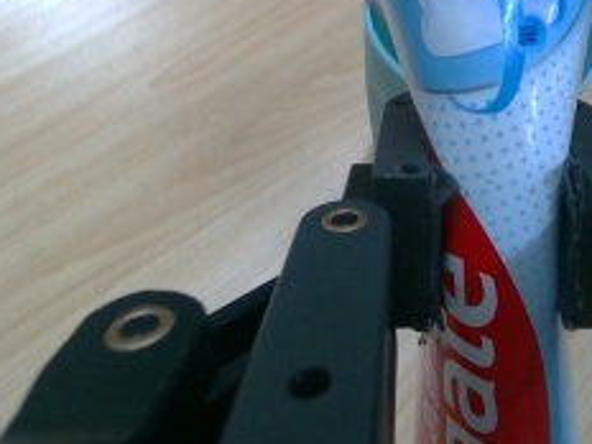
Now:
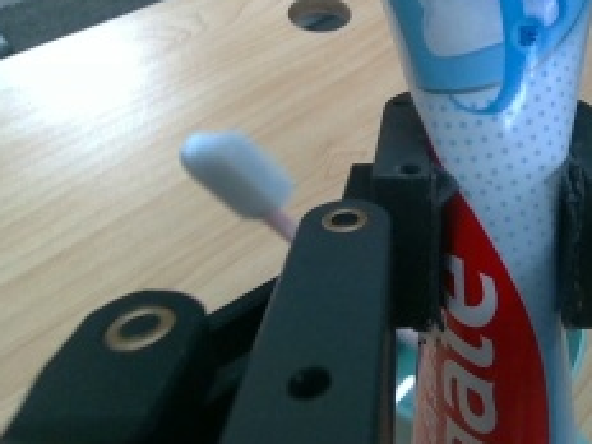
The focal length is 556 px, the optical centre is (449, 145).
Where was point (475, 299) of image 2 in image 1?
moved
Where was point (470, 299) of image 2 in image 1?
moved
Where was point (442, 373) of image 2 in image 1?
on the gripper
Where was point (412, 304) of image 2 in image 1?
on the gripper
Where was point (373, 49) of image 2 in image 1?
out of view
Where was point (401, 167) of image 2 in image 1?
on the gripper
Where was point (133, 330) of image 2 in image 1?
on the gripper
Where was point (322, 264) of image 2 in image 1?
on the gripper
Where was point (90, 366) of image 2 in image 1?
on the gripper
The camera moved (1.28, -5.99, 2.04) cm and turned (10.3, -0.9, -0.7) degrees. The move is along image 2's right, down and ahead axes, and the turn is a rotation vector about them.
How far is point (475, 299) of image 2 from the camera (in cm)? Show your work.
In image 1: it moved, so can't triangulate
Estimated depth ~ 8.7 cm
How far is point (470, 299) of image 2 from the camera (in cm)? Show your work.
In image 1: it moved, so can't triangulate
Estimated depth ~ 8.7 cm
